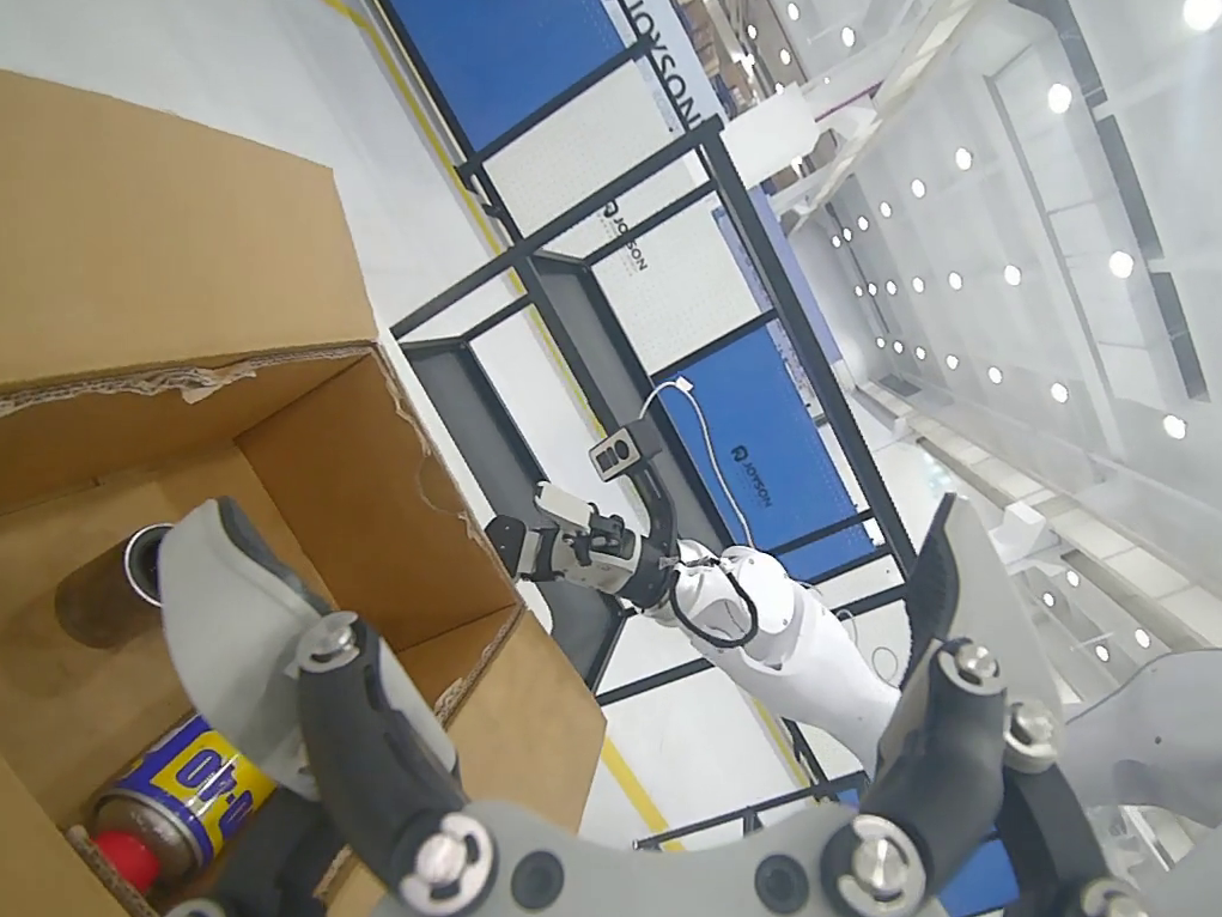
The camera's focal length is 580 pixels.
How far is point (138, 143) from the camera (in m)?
0.251
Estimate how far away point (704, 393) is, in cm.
316.1
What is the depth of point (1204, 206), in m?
2.690
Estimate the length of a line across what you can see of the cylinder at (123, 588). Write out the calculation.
Actual span ≈ 4.8 cm
Edge pixels: (100, 553), (150, 629)
Span in pixels = sqrt((150 - 100)^2 + (629 - 553)^2) = 91 px
